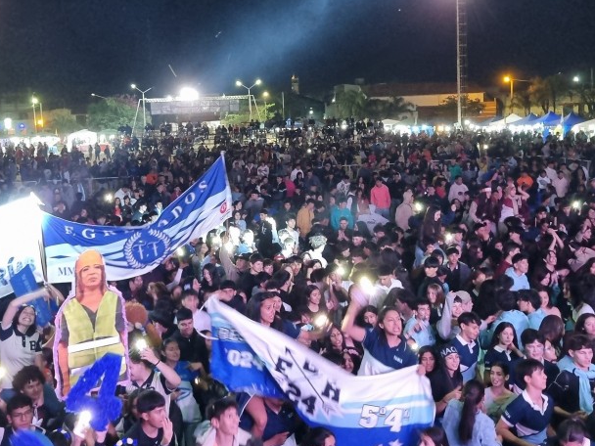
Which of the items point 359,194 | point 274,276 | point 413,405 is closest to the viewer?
point 413,405

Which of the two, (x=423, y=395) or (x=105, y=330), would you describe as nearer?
(x=423, y=395)

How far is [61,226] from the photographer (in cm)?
738

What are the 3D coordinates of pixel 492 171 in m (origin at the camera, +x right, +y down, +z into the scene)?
(5.08, -1.36, 18.05)

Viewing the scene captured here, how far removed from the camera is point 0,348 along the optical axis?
6.16 metres

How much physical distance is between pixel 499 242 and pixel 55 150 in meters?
29.6

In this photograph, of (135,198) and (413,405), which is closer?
(413,405)

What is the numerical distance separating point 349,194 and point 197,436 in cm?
1060

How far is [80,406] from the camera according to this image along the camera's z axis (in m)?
4.85

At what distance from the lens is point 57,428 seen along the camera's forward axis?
16.5ft

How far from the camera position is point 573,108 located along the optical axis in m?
73.4

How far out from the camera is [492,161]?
21.2 m

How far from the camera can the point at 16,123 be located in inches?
2977

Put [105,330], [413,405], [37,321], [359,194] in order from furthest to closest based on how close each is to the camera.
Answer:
[359,194] → [37,321] → [105,330] → [413,405]

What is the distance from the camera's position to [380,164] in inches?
794

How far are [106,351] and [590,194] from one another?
12420 mm

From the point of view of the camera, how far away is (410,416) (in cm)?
442

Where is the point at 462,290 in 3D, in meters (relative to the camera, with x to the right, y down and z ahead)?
(1.86, 0.76, 7.92)

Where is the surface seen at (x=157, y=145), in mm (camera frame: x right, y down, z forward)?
(-7245, -4016, 34816)

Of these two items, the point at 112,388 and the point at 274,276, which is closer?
the point at 112,388

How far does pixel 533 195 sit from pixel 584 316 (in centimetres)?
896

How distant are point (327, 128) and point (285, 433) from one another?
37.7 meters

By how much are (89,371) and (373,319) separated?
2.62m
